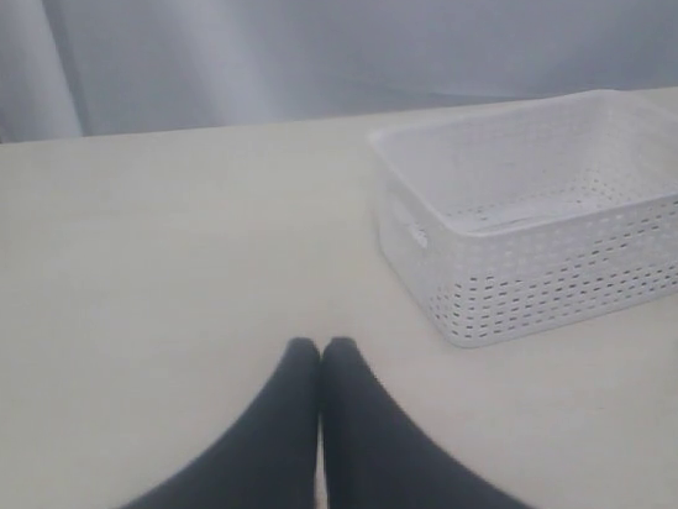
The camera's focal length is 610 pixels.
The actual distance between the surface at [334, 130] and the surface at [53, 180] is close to 29.0 centimetres.
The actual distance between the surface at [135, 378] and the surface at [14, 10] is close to 50.0 centimetres.
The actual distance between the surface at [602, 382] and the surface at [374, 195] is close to 24.5 centimetres.
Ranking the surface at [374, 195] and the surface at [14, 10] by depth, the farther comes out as the surface at [14, 10].
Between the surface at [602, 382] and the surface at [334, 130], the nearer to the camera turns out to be the surface at [602, 382].
